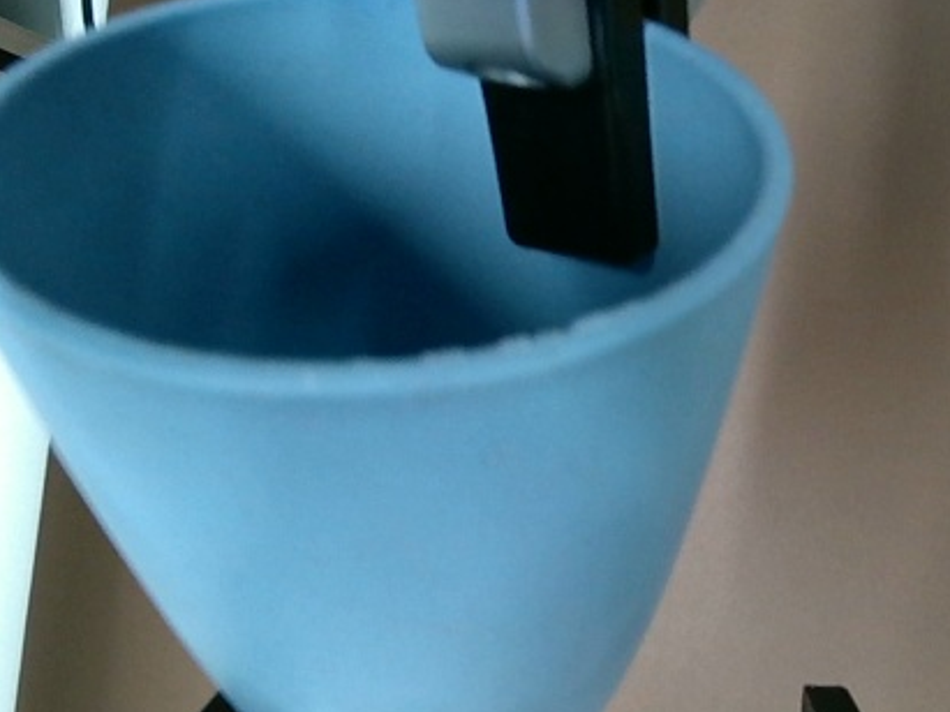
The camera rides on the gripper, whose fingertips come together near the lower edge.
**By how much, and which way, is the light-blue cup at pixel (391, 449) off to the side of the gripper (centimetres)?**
1.0 left

